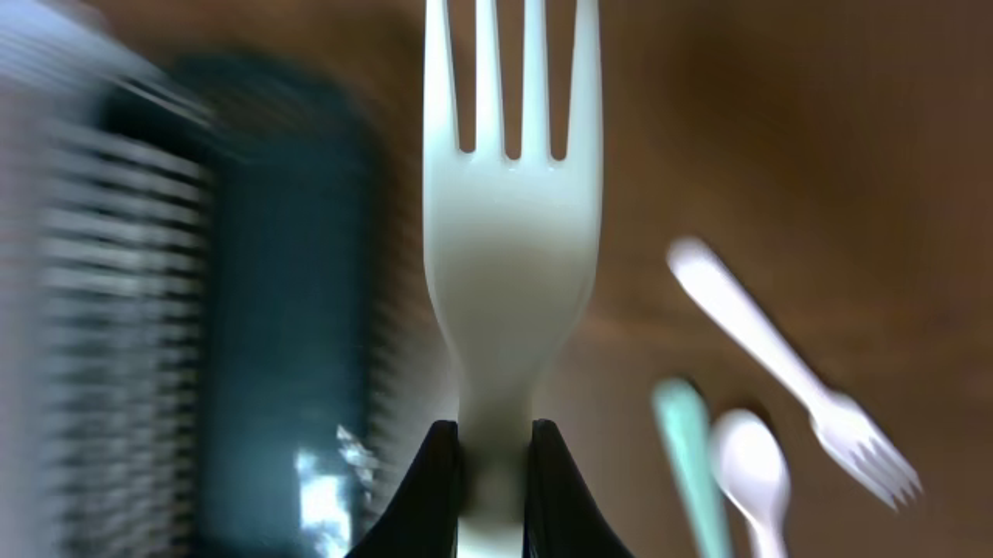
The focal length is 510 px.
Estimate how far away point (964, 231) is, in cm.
25.7
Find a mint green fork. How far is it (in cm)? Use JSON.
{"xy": [680, 417], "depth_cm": 27.0}
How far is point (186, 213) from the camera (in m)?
0.275
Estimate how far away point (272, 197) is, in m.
0.283
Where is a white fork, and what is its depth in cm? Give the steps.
Pixel: (857, 444)
Edges: (671, 249), (910, 500)
Size in the image = √((910 − 671)² + (500 − 249)²) = 347 px
Real size ≈ 18.2 cm
Distance = focal length × real size / size in the image = 510 × 18.2 / 347 = 26.7 cm
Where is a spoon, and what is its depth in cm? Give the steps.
Pixel: (750, 470)
Edges: (728, 498), (787, 470)
Size in the image = √((787 − 728)² + (498 − 470)²) = 65 px
Real size ≈ 3.4 cm
Distance = focal length × real size / size in the image = 510 × 3.4 / 65 = 26.7 cm
